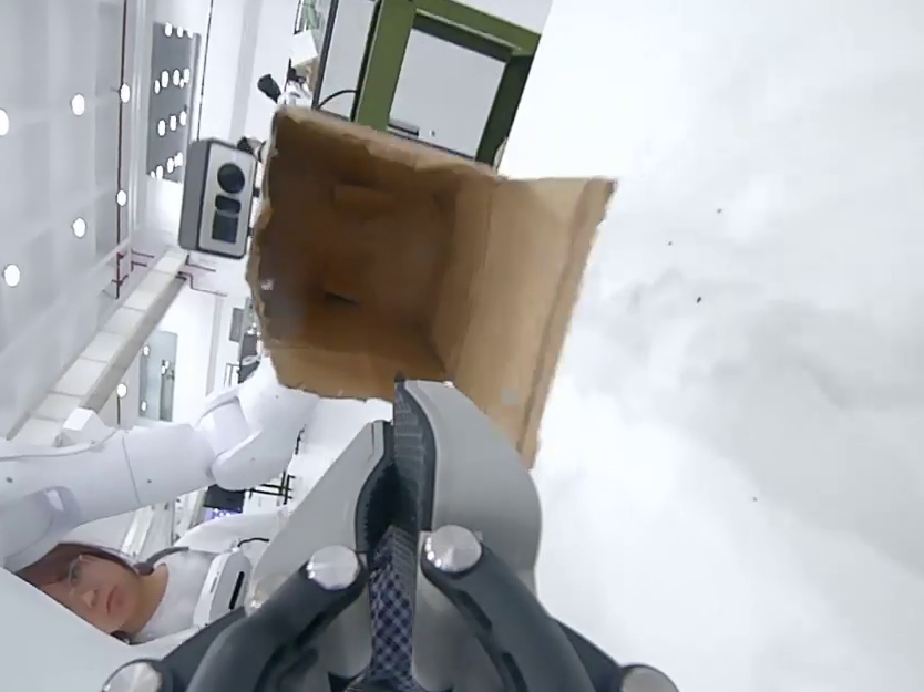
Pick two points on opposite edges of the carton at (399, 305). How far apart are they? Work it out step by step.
Physical size ≈ 9.5 cm
Endpoints: (372, 398), (446, 151)
Apparent size = √((446 - 372)² + (398 - 151)²) = 258 px
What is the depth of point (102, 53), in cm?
531.9
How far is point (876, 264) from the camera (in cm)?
21.1
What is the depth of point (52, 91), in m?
4.796
